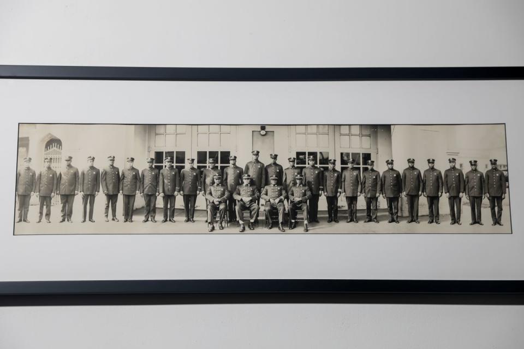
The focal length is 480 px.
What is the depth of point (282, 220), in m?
0.86
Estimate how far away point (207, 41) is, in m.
0.91
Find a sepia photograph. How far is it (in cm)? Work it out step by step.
Position in the image: (262, 180)
Endpoints: (17, 180), (506, 180)
Apparent span = 506 - 17 = 489 px
Real span ≈ 88.0 cm
Depth = focal length * real span / apparent span = 480 * 88.0 / 489 = 86.4 cm
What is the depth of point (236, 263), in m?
0.85
